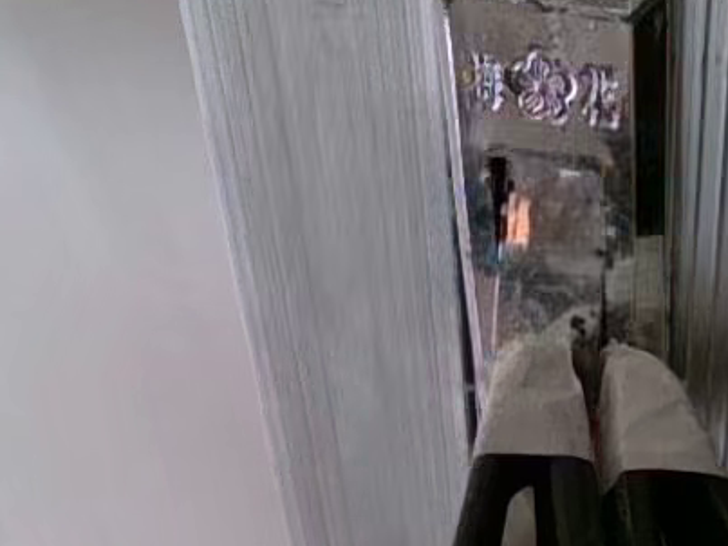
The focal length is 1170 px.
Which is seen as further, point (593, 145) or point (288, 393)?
point (288, 393)

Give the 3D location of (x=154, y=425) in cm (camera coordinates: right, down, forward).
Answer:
(-11.7, 8.8, 67.0)

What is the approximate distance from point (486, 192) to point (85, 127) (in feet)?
1.557

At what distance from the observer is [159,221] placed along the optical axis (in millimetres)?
575

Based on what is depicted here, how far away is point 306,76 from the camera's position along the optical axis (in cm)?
14.6

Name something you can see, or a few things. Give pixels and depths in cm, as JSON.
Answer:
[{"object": "shiny metal latch plate", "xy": [555, 160], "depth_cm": 12.4}]

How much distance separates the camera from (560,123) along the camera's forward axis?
0.122m

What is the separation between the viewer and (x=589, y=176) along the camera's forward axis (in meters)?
0.123

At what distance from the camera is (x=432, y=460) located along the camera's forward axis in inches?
6.51

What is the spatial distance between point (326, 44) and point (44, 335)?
0.592 m

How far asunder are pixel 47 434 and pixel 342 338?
63.7 cm

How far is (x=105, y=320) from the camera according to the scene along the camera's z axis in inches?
25.66

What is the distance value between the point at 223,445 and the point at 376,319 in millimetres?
490

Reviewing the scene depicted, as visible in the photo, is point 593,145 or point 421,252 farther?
point 421,252

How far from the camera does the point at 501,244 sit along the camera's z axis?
5.24 inches

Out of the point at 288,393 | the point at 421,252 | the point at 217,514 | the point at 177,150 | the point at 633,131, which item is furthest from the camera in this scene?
the point at 217,514

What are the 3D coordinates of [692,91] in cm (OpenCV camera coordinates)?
(3.2, -1.8, 11.5)

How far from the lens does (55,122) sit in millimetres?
593
